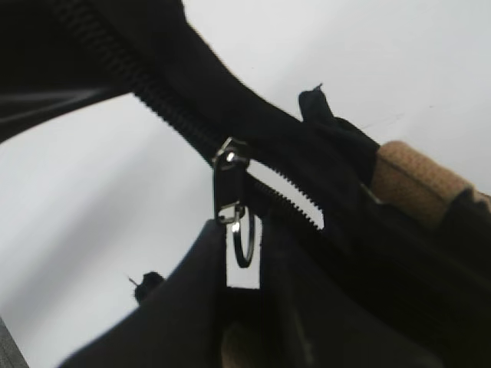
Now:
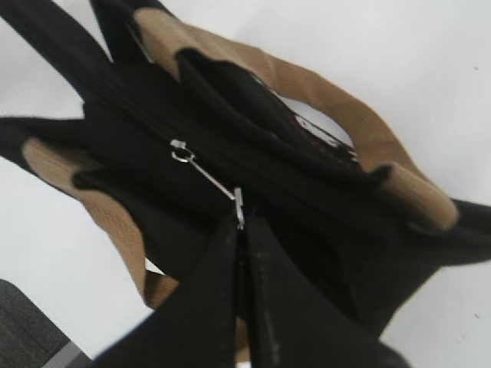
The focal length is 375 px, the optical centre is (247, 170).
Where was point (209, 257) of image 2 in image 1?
on the gripper
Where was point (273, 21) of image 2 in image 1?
[436, 145]
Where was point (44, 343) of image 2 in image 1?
out of view
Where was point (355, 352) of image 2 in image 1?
on the gripper
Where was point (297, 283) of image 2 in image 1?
on the gripper
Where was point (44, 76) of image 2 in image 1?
[182, 212]
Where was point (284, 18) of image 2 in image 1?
[450, 140]
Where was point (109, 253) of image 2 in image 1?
out of view
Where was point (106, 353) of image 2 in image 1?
on the gripper
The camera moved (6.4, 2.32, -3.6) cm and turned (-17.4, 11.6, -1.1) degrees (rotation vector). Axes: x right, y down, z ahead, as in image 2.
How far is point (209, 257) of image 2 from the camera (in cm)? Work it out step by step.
Match in image 1: it moves with the camera, so can't triangulate
Depth by eye ~ 9.2 cm
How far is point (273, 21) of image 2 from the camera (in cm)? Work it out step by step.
Match in image 1: (436, 145)
Lens distortion: small
Corrected for the turn = (436, 145) rotated by (17.4, -11.6, 1.1) degrees = (358, 34)
Parallax in x = 358 - 273 = 85 px
Pixels from centre = 358 - 247 = 111 px
Depth = (focal length * move right - pixels from centre * move ahead) / parallax = (375 * 6.4 - 111 * (-3.6)) / 85 = (2400 - (-399.6)) / 85 = 2799.6 / 85 = 32.9 cm
